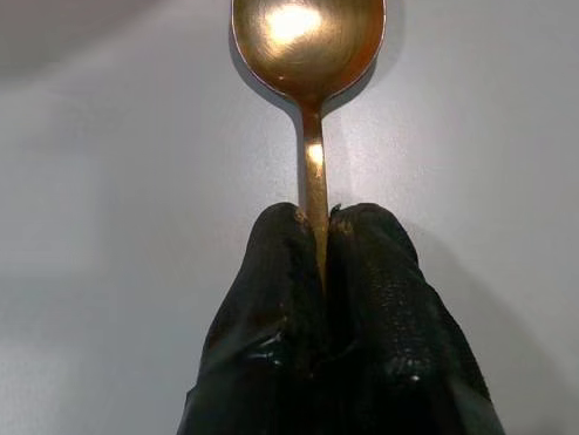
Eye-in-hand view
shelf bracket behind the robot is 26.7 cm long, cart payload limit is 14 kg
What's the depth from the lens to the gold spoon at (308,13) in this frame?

110 mm

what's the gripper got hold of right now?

a gold-coloured spoon, by its handle

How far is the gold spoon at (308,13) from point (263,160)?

36 mm

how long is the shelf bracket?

26.7 cm

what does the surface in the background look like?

It's a plain, smooth, light grey surface.

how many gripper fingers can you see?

two

